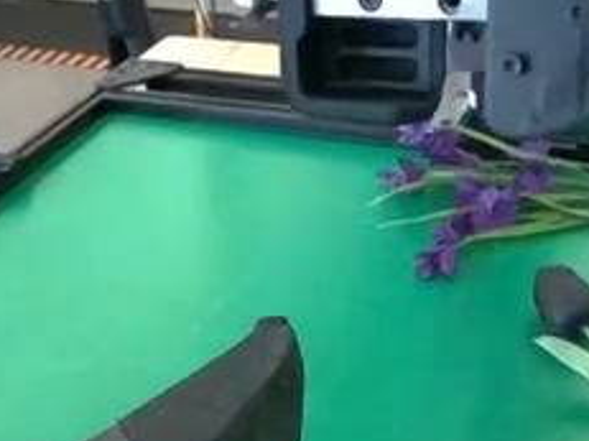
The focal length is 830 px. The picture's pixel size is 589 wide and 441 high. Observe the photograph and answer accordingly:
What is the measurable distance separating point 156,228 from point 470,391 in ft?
0.904

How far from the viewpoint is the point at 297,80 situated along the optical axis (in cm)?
20.9

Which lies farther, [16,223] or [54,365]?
[16,223]

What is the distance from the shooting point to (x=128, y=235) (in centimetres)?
61.7

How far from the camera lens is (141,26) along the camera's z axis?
8.538 feet

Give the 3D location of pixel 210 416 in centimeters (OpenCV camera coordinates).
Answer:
(-0.7, 1.8, 7.8)

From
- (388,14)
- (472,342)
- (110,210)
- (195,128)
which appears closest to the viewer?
(388,14)

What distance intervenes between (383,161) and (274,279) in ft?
0.528

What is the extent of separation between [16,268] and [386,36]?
0.455 meters

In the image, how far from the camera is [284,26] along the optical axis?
20.5 cm

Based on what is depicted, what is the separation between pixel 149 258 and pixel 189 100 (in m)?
0.222

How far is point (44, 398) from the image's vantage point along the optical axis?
491 mm

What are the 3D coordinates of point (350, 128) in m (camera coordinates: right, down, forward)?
(0.049, -0.077, 0.693)

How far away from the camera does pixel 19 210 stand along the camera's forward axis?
0.664 meters

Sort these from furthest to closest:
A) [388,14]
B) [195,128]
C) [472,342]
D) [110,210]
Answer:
[195,128] → [110,210] → [472,342] → [388,14]

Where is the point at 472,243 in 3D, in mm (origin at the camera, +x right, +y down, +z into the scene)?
(124, 16, 562)

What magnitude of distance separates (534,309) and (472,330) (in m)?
0.042

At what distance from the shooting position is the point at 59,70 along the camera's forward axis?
295.1cm

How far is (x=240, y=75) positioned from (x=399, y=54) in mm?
606

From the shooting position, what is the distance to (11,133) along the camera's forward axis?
2.605m

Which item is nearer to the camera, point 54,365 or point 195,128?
point 54,365

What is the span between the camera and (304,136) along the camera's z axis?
713 millimetres

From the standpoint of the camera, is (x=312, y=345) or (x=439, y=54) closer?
(x=439, y=54)
